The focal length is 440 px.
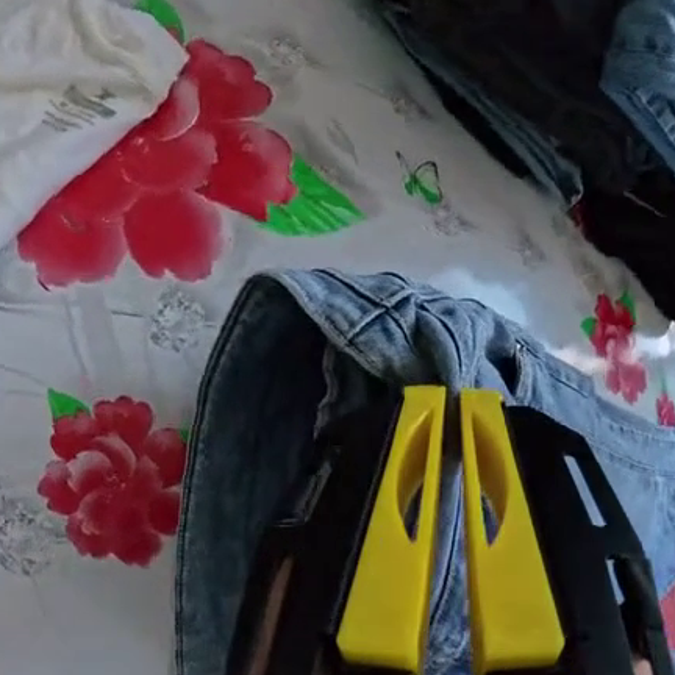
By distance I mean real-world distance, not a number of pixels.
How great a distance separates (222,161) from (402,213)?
0.19m

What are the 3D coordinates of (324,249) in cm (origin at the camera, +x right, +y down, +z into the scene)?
(-1.3, -7.9, 39.5)

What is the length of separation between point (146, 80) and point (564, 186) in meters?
0.55

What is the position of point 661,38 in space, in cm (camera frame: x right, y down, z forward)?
(27.1, -29.4, 27.7)

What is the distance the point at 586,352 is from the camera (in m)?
0.57

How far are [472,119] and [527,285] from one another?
0.802 ft

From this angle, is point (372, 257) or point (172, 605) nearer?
point (172, 605)

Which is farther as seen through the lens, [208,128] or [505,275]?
[505,275]

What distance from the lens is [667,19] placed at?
269 millimetres

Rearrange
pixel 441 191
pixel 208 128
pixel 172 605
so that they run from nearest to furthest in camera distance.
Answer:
pixel 172 605 → pixel 208 128 → pixel 441 191

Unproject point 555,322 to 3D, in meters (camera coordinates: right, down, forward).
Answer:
(0.292, -0.025, 0.543)

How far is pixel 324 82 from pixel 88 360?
36.0 cm

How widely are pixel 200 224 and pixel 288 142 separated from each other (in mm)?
124

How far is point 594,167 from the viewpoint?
571 millimetres

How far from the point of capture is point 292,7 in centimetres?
45.2

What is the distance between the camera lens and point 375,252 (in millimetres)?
422

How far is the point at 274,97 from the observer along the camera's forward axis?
40.8 centimetres

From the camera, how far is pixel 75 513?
0.25 metres

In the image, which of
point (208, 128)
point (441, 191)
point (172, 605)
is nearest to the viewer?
point (172, 605)

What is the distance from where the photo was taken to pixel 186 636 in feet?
0.82

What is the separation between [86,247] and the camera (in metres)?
0.30

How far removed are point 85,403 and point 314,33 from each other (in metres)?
0.45
